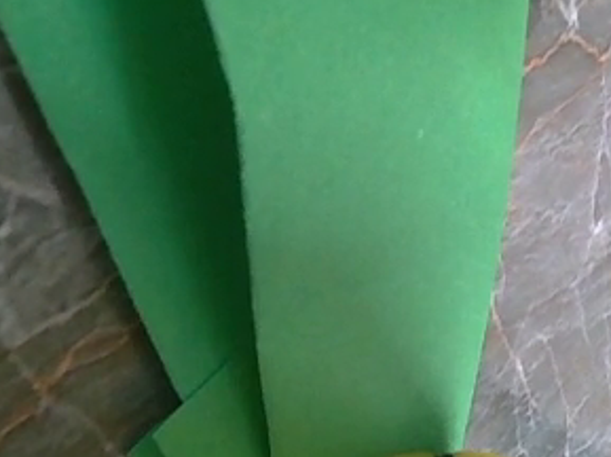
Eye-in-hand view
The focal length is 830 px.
**What is the Euclidean distance between the surface at (288,341) and the surface at (548,392)? (in cm) Reply in plain English.**
My estimate is 5.3 centimeters.

**As seen in the photo, which lies farther from the camera: the surface at (548,392) or the surface at (288,341)? Reply in plain English.**
I'd go with the surface at (548,392).

**Depth to the surface at (269,375), please. (in cm) Reply in plain English.**
Somewhere near 7.4 centimeters.

**Can you measure the surface at (519,362) to the surface at (523,290)? (in cm) Reply in plain English.**
Around 1.1 centimeters.

